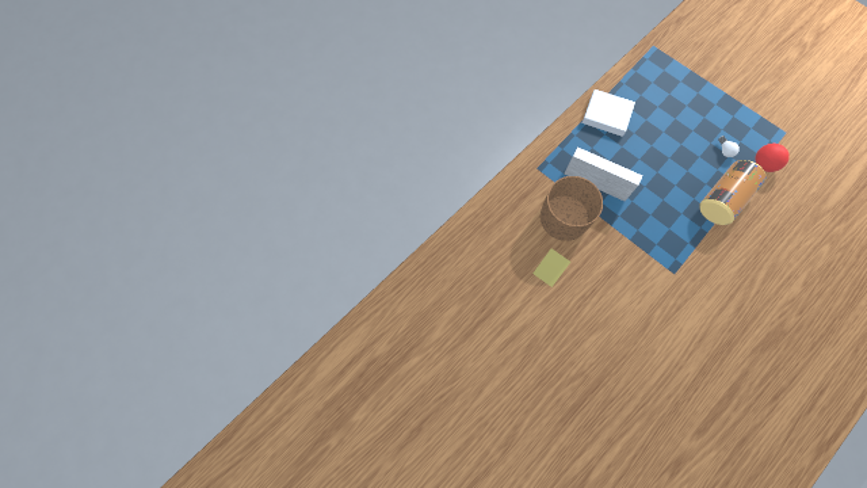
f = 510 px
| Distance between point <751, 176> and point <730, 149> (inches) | 3.5 inches |
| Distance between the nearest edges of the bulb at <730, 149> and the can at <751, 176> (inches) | 1.0 inches |
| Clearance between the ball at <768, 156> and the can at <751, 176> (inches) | 1.3 inches |
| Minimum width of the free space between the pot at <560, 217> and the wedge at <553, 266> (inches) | 1.3 inches |
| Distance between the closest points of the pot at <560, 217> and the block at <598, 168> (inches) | 1.5 inches |
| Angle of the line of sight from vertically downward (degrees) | 20 degrees |
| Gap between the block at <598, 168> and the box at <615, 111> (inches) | 4.2 inches |
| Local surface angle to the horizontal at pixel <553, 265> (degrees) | 29 degrees |
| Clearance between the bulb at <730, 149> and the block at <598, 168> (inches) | 8.5 inches |
